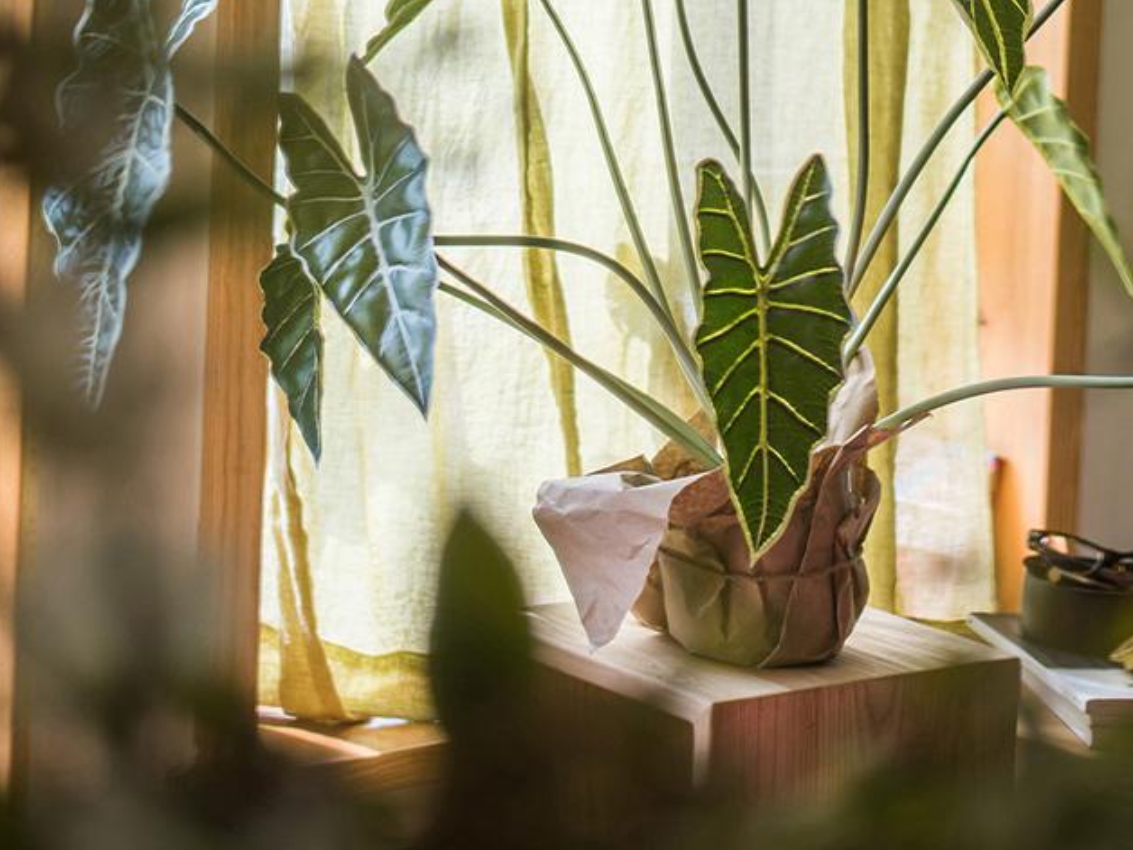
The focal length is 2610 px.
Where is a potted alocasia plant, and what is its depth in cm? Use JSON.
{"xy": [731, 242], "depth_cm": 183.6}
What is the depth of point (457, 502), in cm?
88.6
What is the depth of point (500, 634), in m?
0.889
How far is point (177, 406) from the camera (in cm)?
90.0
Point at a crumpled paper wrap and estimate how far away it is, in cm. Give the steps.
Location: (708, 551)
Edge pixels: (560, 565), (866, 529)
Size in the image = √((866 − 560)² + (565 − 529)²) = 308 px
Real size ≈ 23.1 cm
Depth = focal length × real size ÷ size in the image = 2610 × 23.1 ÷ 308 = 195.8 cm
